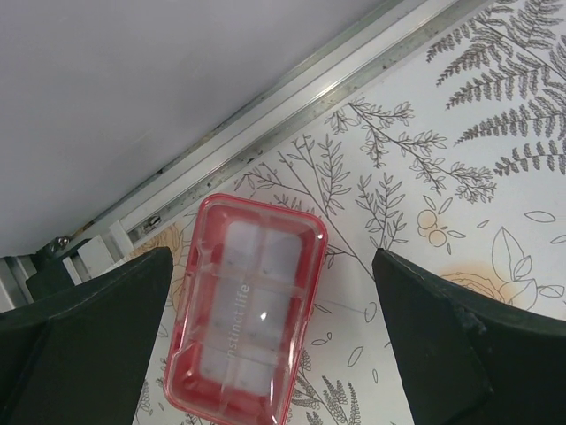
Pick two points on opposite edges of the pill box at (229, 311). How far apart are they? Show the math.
Physical size ≈ 6.7 cm
Edges: (180, 300), (305, 328)
Apparent size = √((305 − 180)² + (328 − 300)²) = 128 px
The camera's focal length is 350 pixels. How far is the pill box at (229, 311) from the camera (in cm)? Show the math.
Distance from the camera = focal length × physical size / apparent size = 350 × 6.7 / 128 = 18.3 cm
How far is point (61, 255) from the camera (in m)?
0.24
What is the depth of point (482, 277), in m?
0.17
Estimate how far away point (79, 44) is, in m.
0.12
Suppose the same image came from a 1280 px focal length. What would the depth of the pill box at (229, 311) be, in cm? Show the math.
Distance from the camera = focal length × physical size / apparent size = 1280 × 6.7 / 128 = 67.0 cm
